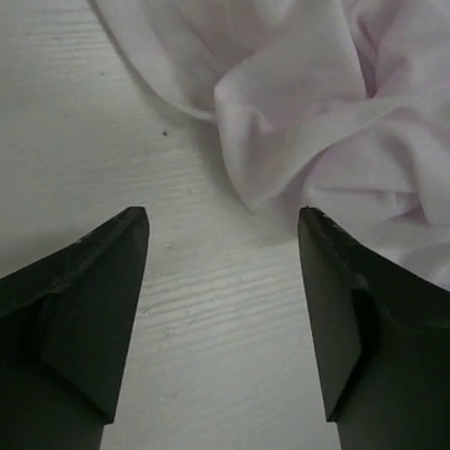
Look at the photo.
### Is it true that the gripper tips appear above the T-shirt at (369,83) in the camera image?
no

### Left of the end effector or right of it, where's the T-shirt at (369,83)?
right

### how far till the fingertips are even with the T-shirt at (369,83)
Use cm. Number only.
6.9

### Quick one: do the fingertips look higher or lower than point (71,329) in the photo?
higher

